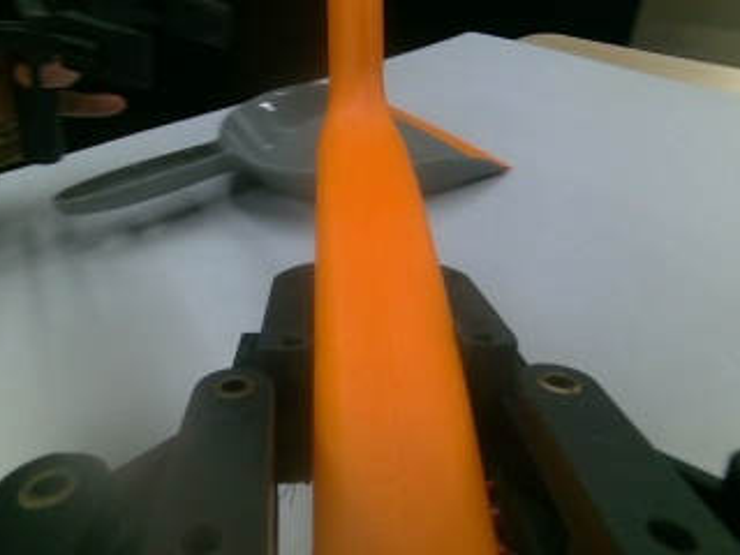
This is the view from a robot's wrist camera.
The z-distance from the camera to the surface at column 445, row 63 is 19 in.
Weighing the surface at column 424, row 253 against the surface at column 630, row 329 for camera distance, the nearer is the surface at column 424, row 253.
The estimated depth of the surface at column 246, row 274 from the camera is 10 in.
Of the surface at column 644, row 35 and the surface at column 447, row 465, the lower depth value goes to the surface at column 447, row 465.
